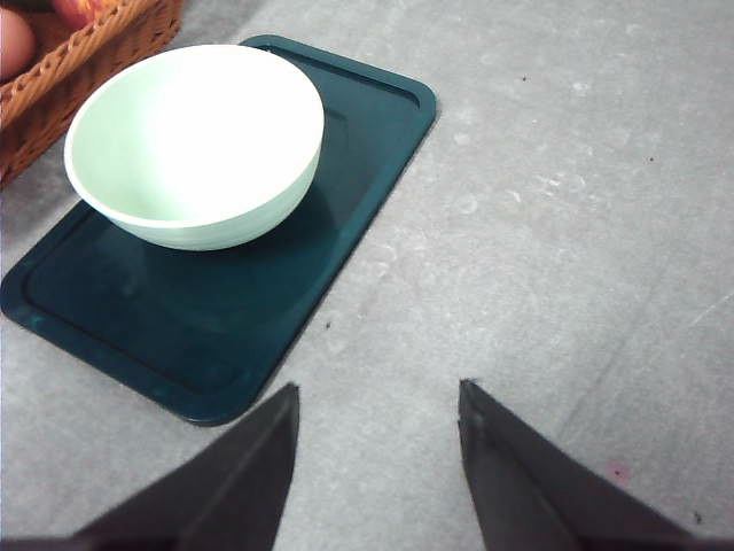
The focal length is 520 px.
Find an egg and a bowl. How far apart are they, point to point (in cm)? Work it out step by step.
Egg: pixel (16, 35), depth: about 36.1 cm
Bowl: pixel (195, 148), depth: about 31.8 cm
Gap in the image plane: about 16.8 cm
Depth gap = 36.1 - 31.8 = 4.3 cm
Total distance = sqrt(gap in the image plane^2 + depth gap^2) = sqrt(16.8^2 + 4.3^2) = 17.3 cm
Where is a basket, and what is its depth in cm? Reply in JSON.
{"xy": [39, 102], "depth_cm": 32.2}
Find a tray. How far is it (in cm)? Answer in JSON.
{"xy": [195, 330], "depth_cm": 27.7}
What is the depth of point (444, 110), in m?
0.367
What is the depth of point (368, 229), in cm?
31.5
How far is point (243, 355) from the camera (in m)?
0.269
